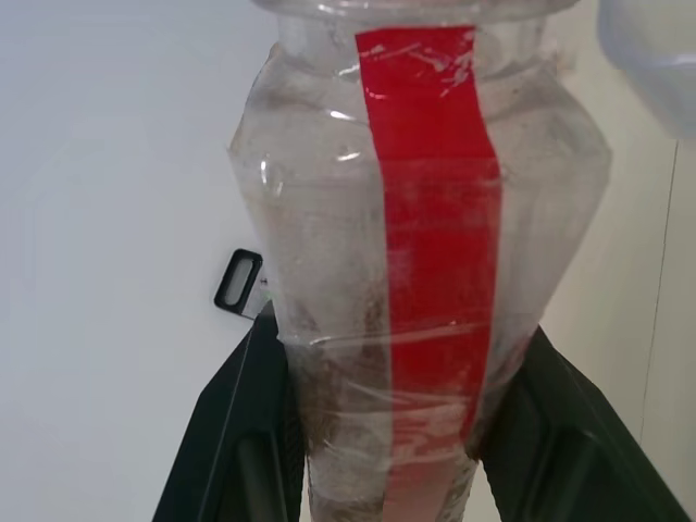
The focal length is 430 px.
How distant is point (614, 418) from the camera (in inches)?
2.52

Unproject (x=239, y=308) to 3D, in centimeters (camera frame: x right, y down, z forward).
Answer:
(-13.9, 5.8, 53.8)

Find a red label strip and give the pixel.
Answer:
(434, 219)

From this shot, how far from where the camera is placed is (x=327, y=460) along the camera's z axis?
2.83 inches

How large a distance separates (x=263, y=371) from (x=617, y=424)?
5.4 cm

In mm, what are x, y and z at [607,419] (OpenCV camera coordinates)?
(38, 23, 63)

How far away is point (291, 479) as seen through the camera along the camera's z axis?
0.217 feet

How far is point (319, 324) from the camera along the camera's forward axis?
0.062 meters

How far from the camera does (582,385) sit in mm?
64

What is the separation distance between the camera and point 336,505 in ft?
0.248

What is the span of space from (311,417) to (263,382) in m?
0.011

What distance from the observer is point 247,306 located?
537mm

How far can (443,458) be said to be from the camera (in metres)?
0.069
